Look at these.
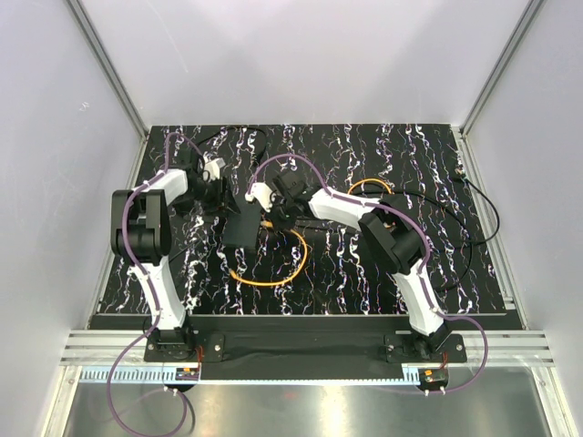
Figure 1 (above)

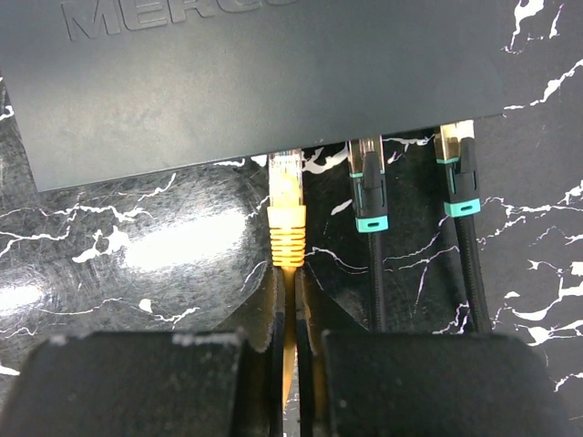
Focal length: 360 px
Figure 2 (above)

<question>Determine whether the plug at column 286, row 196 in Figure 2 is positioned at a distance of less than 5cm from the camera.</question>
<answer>No</answer>
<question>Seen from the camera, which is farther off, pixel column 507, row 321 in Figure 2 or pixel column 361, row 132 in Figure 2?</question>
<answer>Pixel column 507, row 321 in Figure 2</answer>
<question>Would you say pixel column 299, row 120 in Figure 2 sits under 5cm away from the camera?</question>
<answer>No</answer>
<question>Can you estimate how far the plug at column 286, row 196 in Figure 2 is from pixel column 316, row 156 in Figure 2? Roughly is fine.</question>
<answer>3cm</answer>
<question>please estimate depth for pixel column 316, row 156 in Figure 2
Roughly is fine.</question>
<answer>14cm</answer>
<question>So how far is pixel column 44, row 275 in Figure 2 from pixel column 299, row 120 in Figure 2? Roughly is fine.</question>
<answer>13cm</answer>
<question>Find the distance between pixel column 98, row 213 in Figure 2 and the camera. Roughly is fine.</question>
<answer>15cm</answer>
